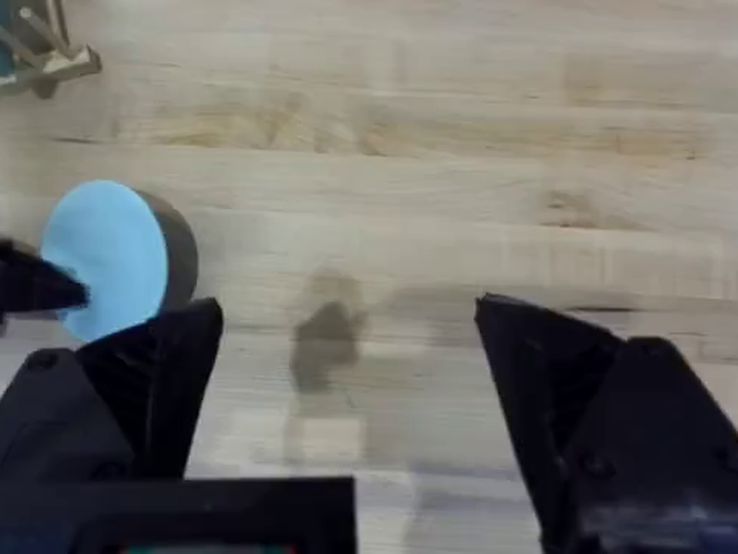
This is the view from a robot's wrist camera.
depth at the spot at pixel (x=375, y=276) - 0.407 metres
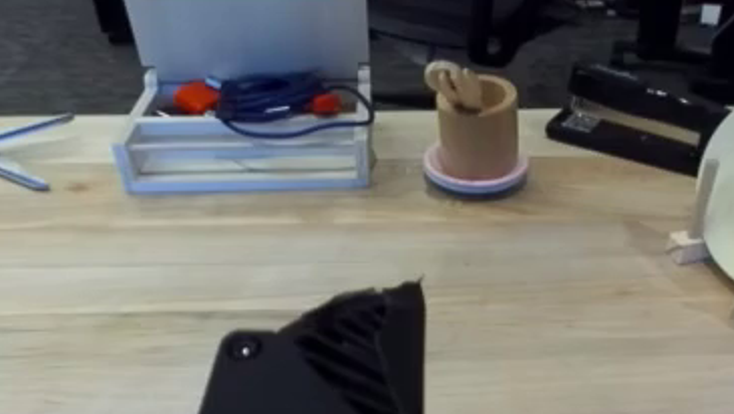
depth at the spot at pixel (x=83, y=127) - 0.670 metres
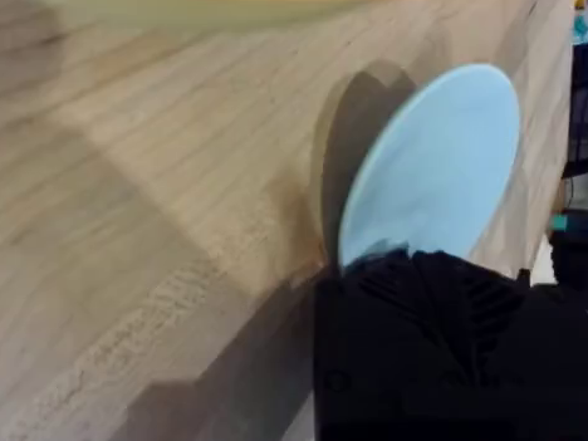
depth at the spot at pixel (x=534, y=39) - 0.469 metres
